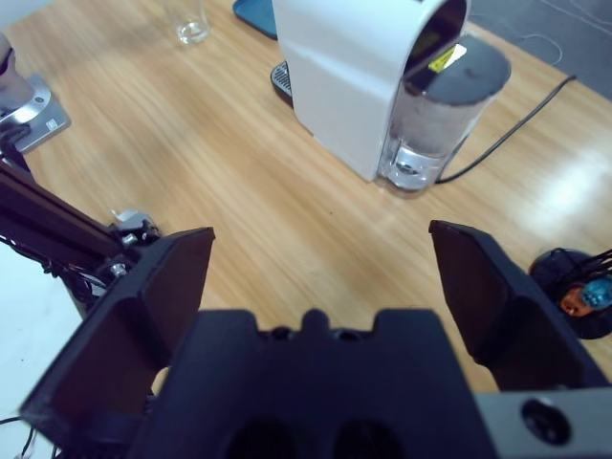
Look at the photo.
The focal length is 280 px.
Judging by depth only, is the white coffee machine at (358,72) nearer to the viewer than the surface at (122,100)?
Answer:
Yes
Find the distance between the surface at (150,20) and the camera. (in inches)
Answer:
The camera is 23.5 in from the surface at (150,20).
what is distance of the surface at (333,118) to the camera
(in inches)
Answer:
The surface at (333,118) sits about 14.9 in away.
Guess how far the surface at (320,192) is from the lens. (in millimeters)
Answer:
The surface at (320,192) sits about 413 mm away.
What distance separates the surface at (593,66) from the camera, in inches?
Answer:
That's 58.9 in.
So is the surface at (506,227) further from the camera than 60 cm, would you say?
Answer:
No
